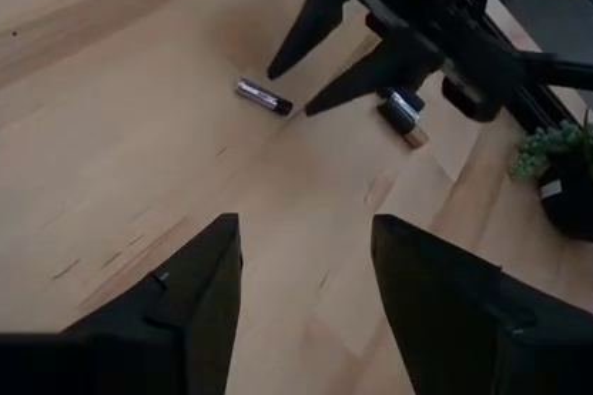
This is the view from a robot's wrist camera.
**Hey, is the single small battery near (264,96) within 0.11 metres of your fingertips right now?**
no

